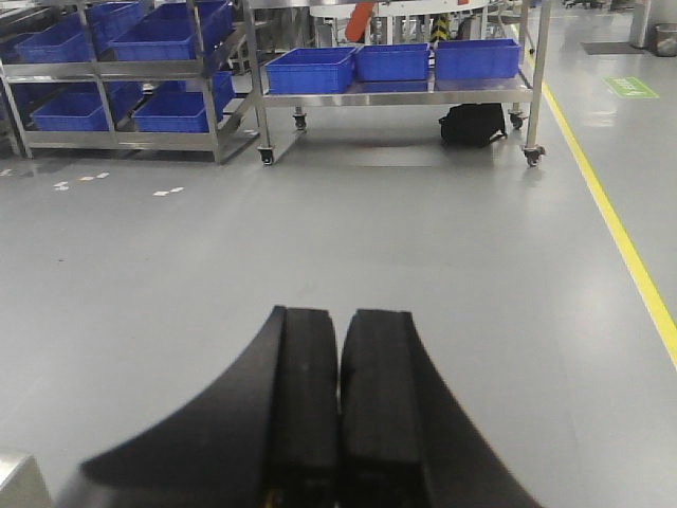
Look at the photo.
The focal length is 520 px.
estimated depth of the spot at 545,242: 6 feet
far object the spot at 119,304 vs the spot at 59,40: the spot at 59,40
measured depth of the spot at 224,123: 10 feet
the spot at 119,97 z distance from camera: 11 feet
